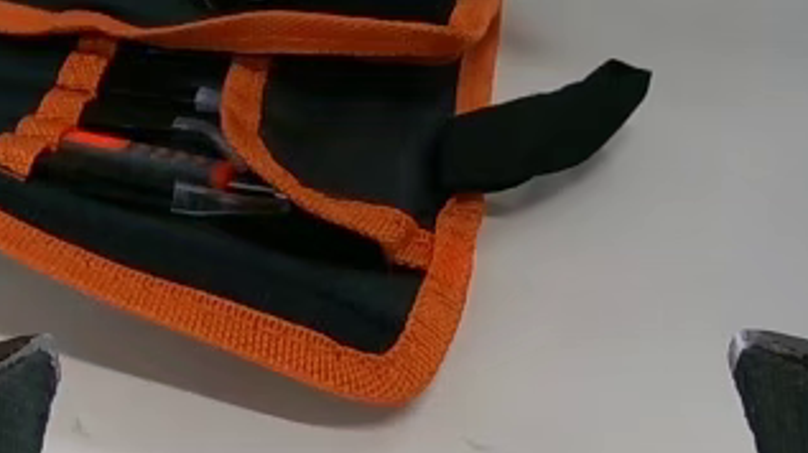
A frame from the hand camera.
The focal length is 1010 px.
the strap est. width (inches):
0.7
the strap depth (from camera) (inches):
8.7
